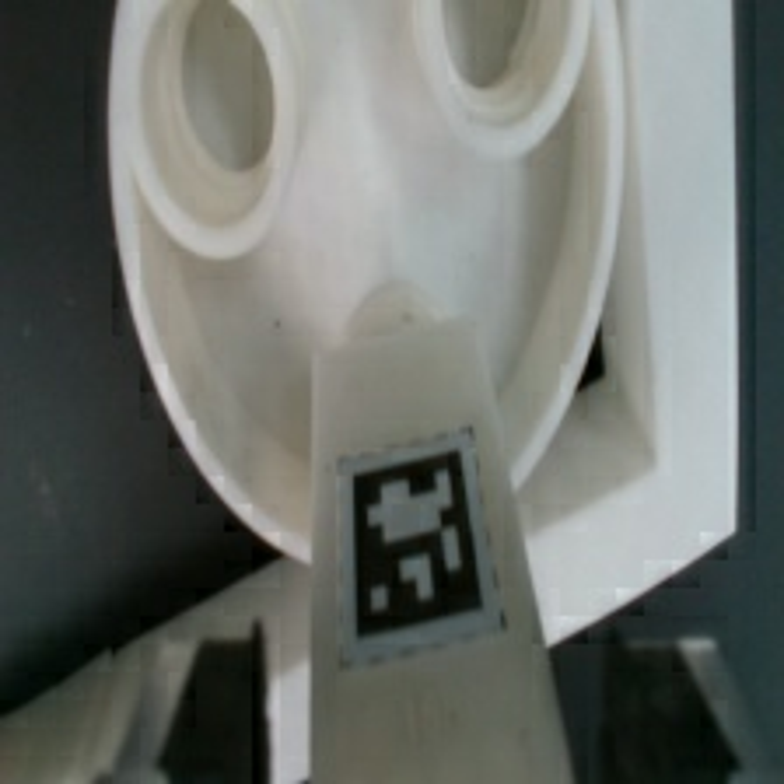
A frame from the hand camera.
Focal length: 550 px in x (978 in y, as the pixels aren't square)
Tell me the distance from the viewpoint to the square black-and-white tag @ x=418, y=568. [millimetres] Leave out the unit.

92

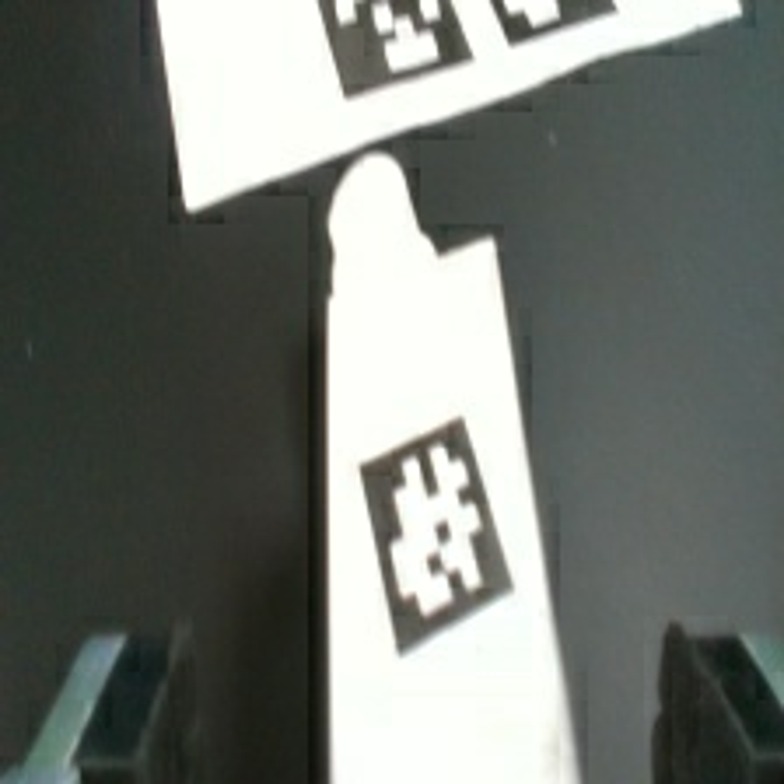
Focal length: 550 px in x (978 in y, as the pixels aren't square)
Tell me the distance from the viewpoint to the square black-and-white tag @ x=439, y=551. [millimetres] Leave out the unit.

87

